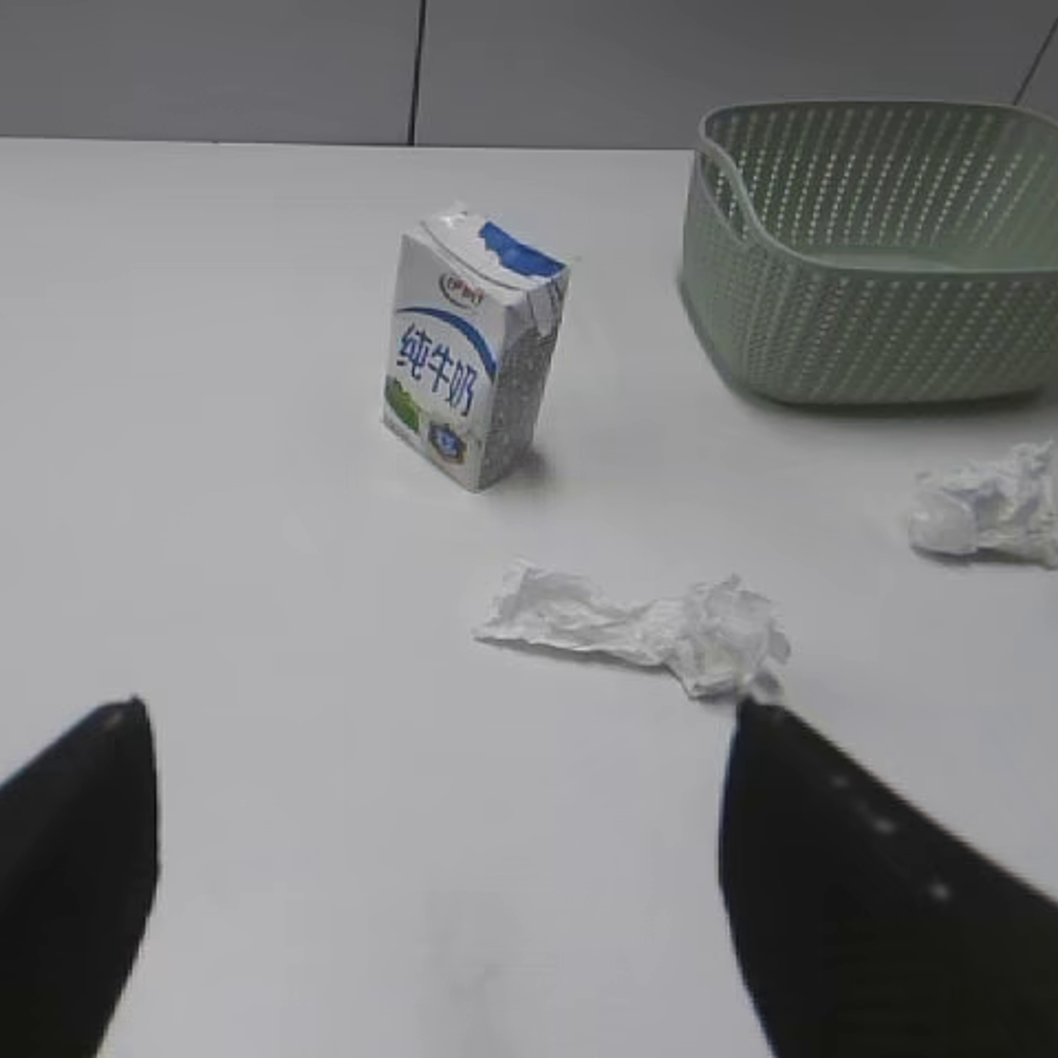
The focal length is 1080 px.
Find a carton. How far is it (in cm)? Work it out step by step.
Location: (470, 349)
Endpoints: (391, 334), (549, 365)
Apparent size = sqrt((549 - 391)**2 + (365 - 334)**2) = 161 px
True size ~ 6.2 cm
Depth = focal length * true size / apparent size = 1080 * 6.2 / 161 = 41.6 cm
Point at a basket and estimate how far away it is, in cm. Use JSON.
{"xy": [900, 353], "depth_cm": 48.3}
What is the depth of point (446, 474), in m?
0.46
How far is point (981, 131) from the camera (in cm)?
58.8
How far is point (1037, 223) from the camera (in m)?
0.58
